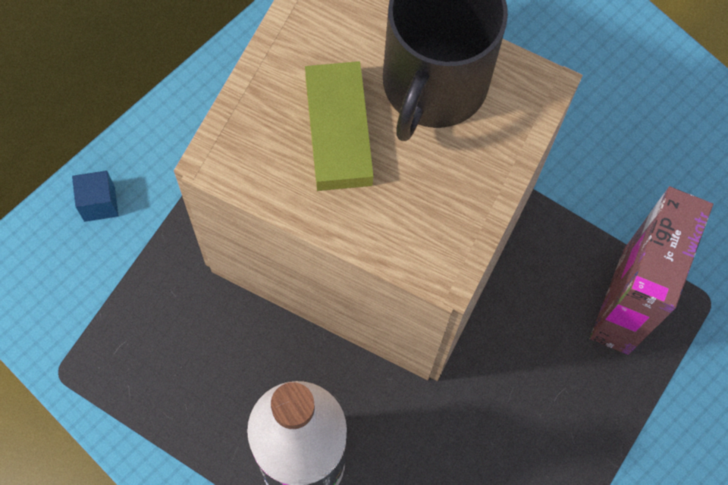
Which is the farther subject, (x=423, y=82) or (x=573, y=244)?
(x=573, y=244)

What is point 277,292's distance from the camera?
118.3cm

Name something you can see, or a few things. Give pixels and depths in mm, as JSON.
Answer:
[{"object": "box", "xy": [651, 270], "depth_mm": 1059}, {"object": "bottle", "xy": [298, 436], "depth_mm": 940}]

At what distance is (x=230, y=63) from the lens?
1302 millimetres

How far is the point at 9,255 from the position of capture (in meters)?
1.239

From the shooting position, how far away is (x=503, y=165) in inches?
39.40

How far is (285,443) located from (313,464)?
3.7 centimetres

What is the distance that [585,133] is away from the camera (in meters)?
1.288

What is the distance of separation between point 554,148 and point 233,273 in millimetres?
339

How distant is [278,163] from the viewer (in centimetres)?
99.7

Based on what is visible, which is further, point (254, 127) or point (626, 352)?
point (626, 352)

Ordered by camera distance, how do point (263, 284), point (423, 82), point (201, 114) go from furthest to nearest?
point (201, 114) → point (263, 284) → point (423, 82)

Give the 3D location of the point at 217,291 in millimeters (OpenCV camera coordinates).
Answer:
(-138, 46, 1232)

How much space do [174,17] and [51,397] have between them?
2.196 feet

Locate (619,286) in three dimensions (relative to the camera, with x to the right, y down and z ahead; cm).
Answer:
(22.4, 3.8, 115.3)

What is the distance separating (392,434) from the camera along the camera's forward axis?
3.925 ft

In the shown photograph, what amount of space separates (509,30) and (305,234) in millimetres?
439

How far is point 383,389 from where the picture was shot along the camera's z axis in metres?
1.208
